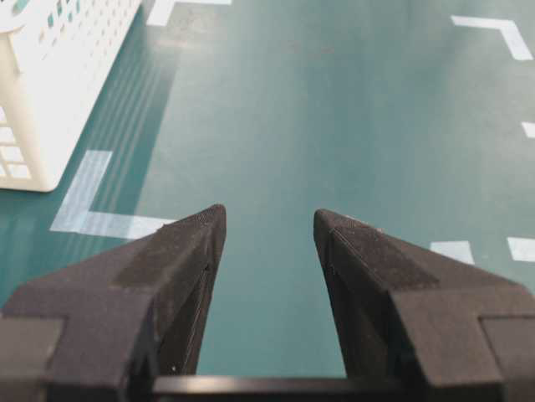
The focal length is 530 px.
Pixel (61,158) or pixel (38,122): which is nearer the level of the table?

Pixel (61,158).

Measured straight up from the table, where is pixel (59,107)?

5.0 cm.

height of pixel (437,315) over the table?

20.0 cm.

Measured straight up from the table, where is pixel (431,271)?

19.3 cm.

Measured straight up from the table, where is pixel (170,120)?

0.0 cm.

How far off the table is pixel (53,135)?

4.1 cm.

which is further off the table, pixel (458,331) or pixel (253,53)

Pixel (458,331).

